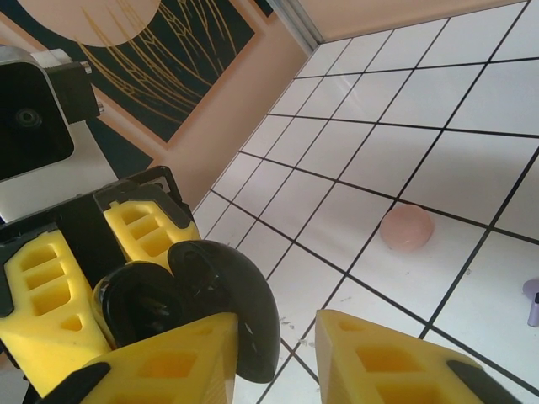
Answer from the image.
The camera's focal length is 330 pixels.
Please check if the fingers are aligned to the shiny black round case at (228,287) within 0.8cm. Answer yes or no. no
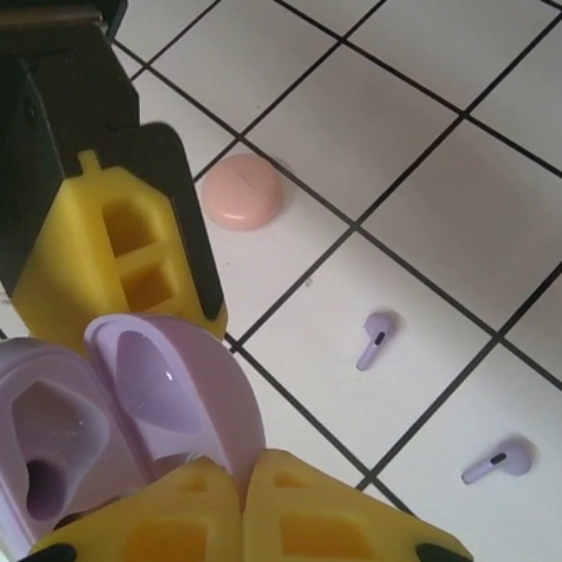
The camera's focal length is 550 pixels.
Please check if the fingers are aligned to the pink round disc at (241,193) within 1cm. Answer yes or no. no
